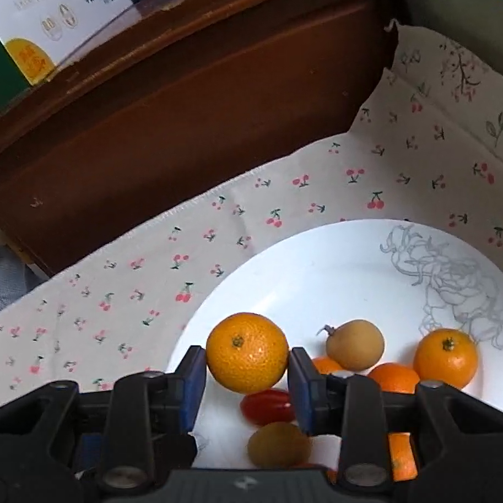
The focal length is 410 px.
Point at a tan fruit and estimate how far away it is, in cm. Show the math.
Pixel: (355, 345)
Opposite edges: (326, 351), (384, 339)
Size in the image = √((384 - 326)² + (351 - 339)²) = 59 px
True size ≈ 2.9 cm
Depth = focal length · true size / size in the image = 410 · 2.9 / 59 = 20.2 cm
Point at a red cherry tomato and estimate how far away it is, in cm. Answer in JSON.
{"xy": [264, 407], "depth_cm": 19.0}
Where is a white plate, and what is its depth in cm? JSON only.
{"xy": [410, 278], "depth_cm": 21.9}
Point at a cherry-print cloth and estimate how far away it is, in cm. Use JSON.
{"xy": [447, 146], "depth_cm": 24.2}
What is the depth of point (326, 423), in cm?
9.7
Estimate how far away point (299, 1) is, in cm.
26.6
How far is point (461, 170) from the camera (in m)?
0.235
